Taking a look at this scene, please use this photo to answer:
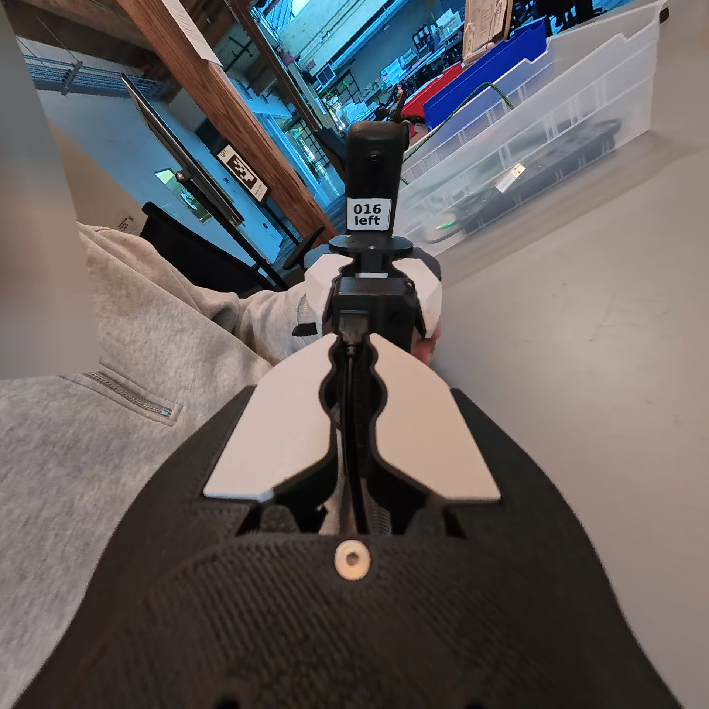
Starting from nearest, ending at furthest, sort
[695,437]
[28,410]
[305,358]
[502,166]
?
[305,358], [695,437], [28,410], [502,166]

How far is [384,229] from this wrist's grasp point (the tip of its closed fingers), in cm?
17.2

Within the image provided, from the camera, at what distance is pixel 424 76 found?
195.86 inches

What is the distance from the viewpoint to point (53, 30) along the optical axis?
3134mm

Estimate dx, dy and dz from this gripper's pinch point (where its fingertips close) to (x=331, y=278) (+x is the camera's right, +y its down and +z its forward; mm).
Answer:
(-15, -42, 48)

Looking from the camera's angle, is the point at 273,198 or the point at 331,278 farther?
the point at 273,198

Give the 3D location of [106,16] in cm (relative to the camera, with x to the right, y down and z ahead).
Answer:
(-280.6, -382.5, 336.2)

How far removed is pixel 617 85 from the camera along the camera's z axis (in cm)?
29.0

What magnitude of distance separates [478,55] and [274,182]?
1.133 metres

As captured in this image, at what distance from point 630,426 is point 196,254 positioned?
1128 mm

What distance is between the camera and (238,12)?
14.472ft

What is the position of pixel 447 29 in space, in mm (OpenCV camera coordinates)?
(1505, -5269, 4821)

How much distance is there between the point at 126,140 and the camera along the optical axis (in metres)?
3.759

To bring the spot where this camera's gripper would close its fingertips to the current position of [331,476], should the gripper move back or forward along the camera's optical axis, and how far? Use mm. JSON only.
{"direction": "back", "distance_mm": 70}

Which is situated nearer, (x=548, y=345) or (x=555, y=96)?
(x=548, y=345)

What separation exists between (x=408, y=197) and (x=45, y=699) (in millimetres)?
408

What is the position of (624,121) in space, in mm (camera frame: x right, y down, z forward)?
(284, -245, 313)

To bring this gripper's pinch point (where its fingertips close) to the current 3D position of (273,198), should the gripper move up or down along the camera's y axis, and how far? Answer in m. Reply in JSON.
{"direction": "up", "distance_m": 0.920}

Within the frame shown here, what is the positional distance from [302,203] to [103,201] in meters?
3.016

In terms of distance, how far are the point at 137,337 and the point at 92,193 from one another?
438.8 centimetres

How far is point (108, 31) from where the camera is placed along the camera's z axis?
3396mm

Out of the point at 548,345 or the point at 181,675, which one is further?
the point at 548,345

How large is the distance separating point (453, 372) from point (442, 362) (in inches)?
0.70

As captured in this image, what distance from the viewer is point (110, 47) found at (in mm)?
3804

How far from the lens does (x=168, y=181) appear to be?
13.656 ft

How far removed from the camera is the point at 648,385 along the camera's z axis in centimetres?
16.8

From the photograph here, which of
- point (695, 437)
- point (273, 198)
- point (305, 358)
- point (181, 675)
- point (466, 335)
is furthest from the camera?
point (273, 198)
